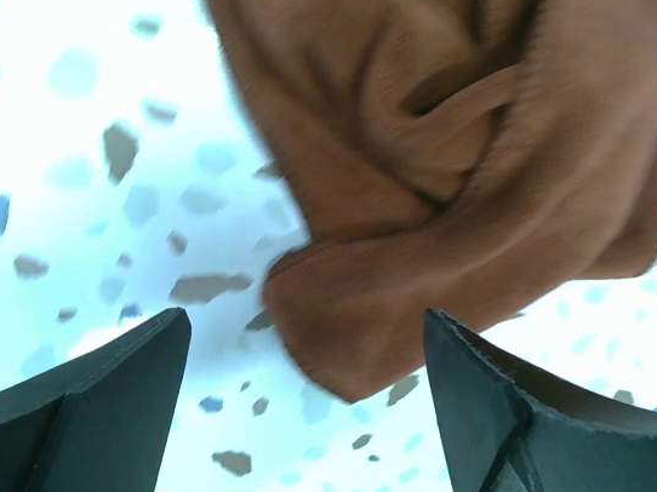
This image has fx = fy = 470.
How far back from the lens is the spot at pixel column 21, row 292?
16.9 cm
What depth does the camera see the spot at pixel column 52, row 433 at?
7.2 cm
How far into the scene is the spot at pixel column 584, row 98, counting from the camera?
15.0 cm
